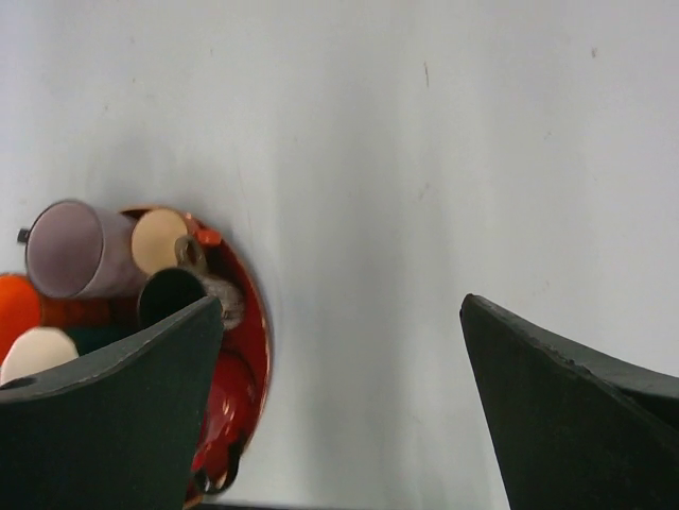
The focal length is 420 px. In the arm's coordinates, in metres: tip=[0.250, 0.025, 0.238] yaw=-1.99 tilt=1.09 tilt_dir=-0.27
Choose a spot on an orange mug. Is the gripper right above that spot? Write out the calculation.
Orange mug: pixel (27, 308)
Spot straight below the gripper: (416, 320)
Offset right in the picture ≈ -0.356 m
Offset up in the picture ≈ 0.013 m
Picture right, in the arm's axes = (cos(yaw), sin(yaw)) = (cos(-1.99), sin(-1.99)) = (-0.407, -0.913)
Picture up, in the arm's axes = (-sin(yaw), cos(yaw)) = (0.913, -0.407)
Move = offset right × picture right + offset up × picture up = -0.356 × (-0.407, -0.913) + 0.013 × (0.913, -0.407) = (0.157, 0.320) m
New position = tip + move = (0.250, 0.025) + (0.157, 0.320) = (0.407, 0.345) m
Distance to move = √(0.157² + 0.320²) = 0.356 m
Lined up (within 0.02 m)? 0.356 ≥ 0.02, so no
